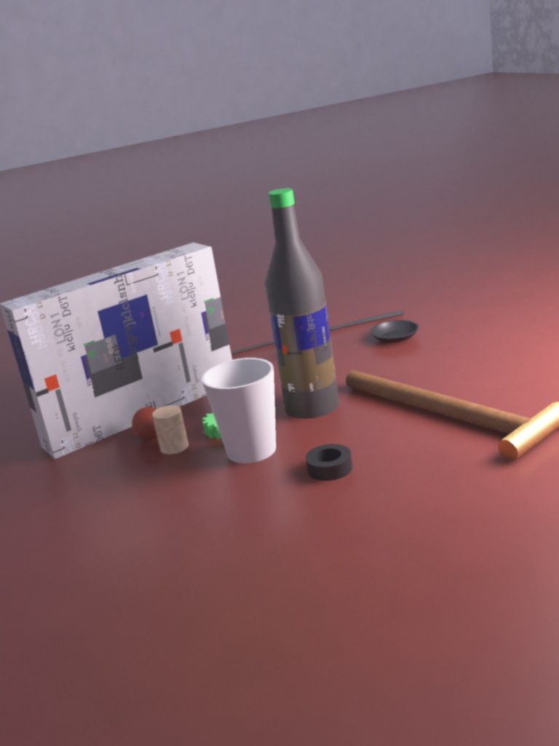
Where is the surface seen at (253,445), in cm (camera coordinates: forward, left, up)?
(104.9, 3.2, -8.9)

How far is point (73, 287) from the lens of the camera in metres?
1.121

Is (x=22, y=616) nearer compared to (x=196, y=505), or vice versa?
(x=22, y=616)

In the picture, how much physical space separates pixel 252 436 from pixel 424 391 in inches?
9.49

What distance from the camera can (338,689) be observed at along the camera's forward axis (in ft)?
2.281

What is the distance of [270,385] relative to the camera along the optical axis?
1.034 metres

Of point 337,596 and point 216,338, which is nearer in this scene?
point 337,596

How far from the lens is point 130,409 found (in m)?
1.199

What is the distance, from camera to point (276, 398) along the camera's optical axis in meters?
1.221

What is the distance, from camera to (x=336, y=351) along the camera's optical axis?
1.349 metres

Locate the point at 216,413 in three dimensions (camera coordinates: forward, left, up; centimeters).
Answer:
(104.1, 7.7, -4.9)

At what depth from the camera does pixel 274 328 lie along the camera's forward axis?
1.119m

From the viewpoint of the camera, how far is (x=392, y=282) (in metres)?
1.620

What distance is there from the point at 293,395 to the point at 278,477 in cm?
15.7

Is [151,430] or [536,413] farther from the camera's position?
[151,430]

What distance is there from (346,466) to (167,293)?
374 mm

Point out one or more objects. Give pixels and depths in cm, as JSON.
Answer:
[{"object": "bowl", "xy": [394, 331], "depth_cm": 138.1}]

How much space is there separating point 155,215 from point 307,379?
1508mm
